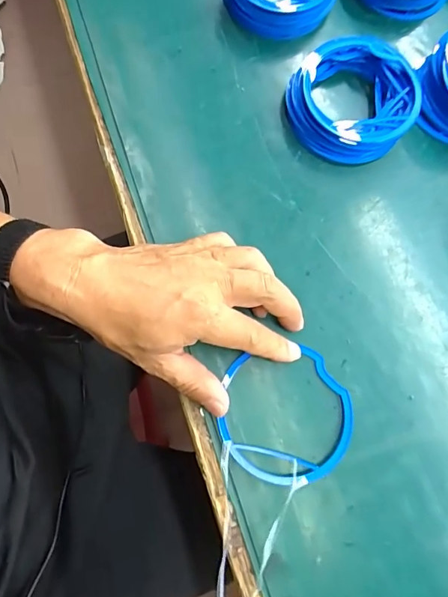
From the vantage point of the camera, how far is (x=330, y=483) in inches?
11.90

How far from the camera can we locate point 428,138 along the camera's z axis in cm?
36.6

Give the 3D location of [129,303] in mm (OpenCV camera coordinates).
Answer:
(-58, 3, 255)

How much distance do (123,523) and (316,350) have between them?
366 millimetres

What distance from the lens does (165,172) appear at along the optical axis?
1.091ft

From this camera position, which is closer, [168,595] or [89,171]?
[168,595]

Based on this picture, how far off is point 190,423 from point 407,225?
0.750ft

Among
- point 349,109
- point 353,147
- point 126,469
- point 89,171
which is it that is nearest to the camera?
point 353,147

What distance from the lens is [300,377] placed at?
315mm

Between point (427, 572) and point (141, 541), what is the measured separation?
337mm

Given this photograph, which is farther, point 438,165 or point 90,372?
point 90,372

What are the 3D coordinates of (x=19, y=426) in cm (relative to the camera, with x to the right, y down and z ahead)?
(-17.9, 11.1, 36.3)

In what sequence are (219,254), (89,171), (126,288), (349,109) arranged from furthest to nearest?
(89,171)
(349,109)
(219,254)
(126,288)

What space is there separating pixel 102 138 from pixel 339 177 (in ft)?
0.649

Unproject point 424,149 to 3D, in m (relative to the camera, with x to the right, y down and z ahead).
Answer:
(0.169, -0.127, 0.365)

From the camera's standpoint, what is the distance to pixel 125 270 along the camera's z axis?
263mm

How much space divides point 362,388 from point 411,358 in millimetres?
45

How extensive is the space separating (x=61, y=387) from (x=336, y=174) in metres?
0.348

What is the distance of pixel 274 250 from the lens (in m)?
0.330

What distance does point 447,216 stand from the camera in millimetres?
357

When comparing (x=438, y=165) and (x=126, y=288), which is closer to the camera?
(x=126, y=288)

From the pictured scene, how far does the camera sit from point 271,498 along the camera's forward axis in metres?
0.300

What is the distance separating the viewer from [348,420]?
310mm
